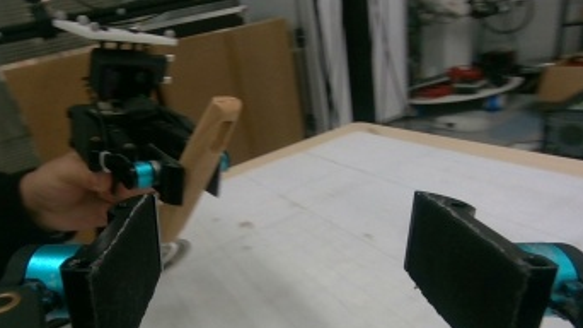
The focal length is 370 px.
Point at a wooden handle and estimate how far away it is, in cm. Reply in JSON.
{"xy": [208, 139], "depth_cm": 18.3}
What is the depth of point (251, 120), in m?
2.057
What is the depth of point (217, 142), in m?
0.185
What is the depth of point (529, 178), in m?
0.441
